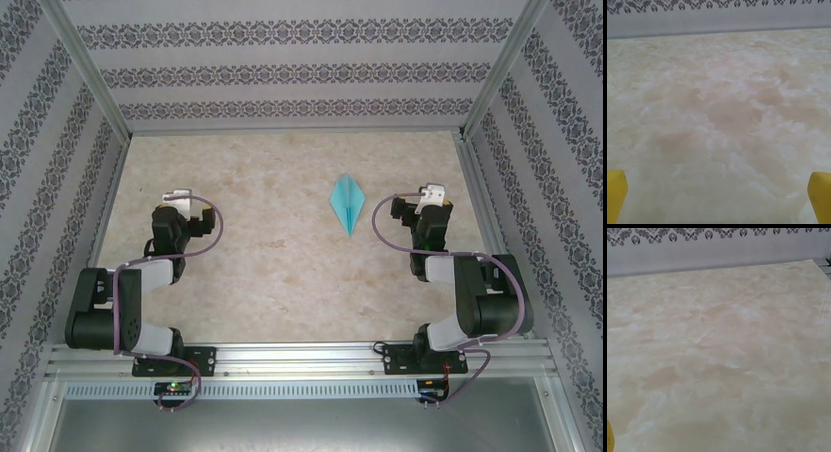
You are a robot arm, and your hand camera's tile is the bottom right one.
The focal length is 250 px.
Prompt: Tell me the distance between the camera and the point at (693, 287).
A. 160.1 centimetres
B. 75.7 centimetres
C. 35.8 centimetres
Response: C. 35.8 centimetres

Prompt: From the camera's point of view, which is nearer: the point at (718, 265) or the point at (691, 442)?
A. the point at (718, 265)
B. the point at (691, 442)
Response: B. the point at (691, 442)

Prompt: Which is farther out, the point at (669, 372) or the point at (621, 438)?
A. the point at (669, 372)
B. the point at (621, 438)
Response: A. the point at (669, 372)

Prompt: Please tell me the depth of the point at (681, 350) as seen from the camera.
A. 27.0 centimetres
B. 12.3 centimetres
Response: A. 27.0 centimetres

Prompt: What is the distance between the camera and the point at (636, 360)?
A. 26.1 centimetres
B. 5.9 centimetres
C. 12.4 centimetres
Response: A. 26.1 centimetres

